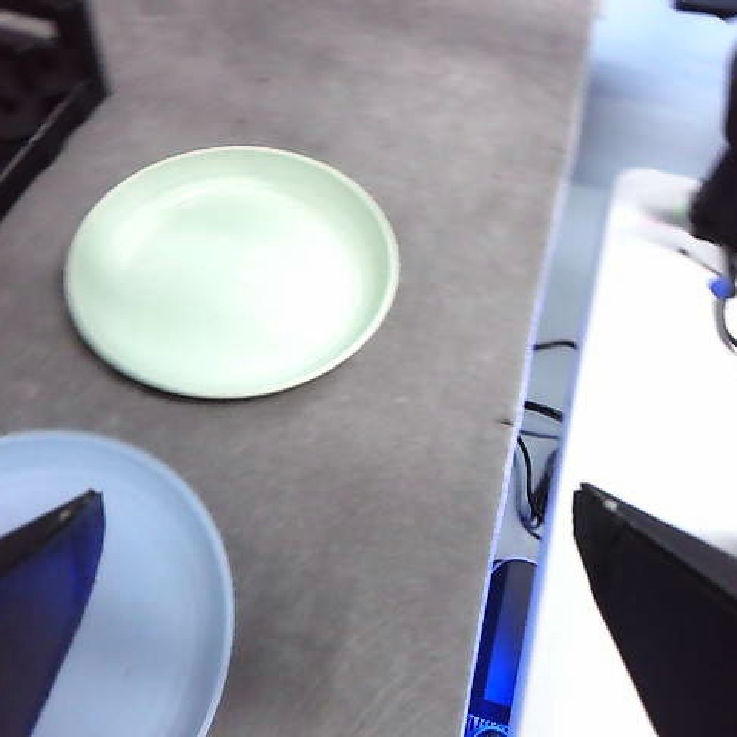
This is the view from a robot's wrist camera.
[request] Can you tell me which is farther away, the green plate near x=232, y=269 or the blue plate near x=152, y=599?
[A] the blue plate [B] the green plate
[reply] [B] the green plate
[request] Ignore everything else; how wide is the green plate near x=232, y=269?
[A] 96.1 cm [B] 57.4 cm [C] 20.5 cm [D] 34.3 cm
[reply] [C] 20.5 cm
